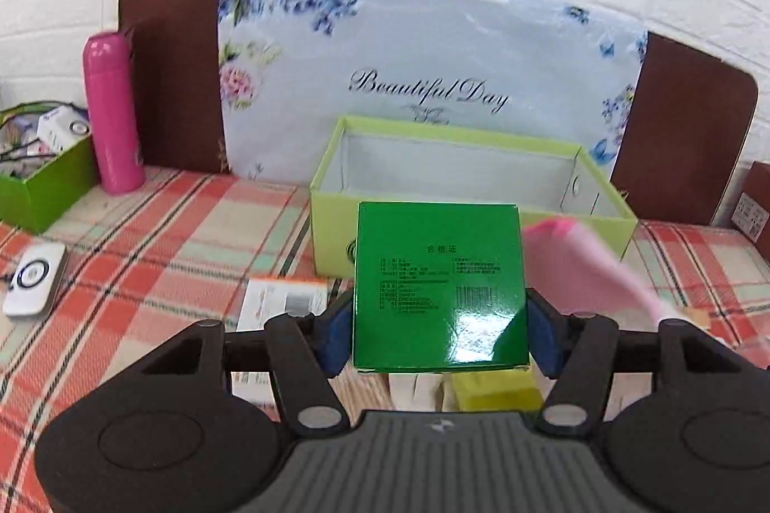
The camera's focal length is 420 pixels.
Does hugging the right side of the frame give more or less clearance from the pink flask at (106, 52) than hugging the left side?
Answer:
more
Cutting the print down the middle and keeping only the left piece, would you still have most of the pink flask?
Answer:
yes
